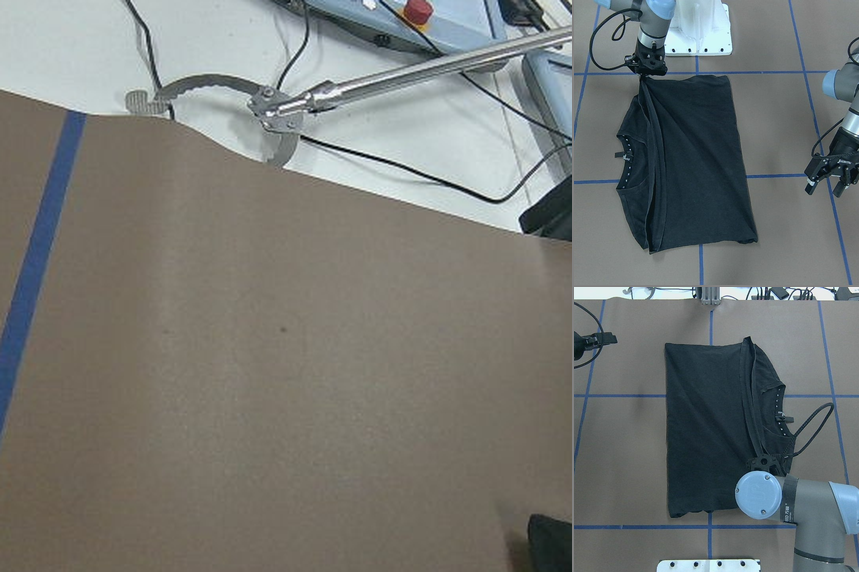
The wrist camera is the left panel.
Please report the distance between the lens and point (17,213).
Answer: 351 mm
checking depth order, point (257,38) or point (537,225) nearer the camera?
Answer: point (537,225)
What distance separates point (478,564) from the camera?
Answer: 325 mm
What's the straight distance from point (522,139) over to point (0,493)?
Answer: 635 mm
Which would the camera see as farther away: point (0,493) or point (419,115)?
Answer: point (419,115)
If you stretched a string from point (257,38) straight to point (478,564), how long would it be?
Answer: 527 mm
